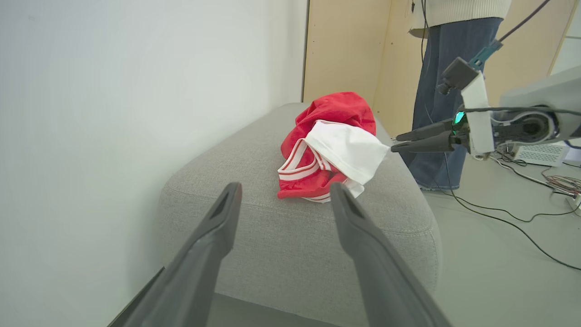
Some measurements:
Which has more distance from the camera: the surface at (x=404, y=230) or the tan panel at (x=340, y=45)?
the tan panel at (x=340, y=45)
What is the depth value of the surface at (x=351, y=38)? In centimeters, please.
150.1 cm
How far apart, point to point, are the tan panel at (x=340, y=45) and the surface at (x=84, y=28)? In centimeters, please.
154.1 cm
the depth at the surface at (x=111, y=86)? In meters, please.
0.350 m
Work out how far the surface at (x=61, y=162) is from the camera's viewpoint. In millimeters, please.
303 mm
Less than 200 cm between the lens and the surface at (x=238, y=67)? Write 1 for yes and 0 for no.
1
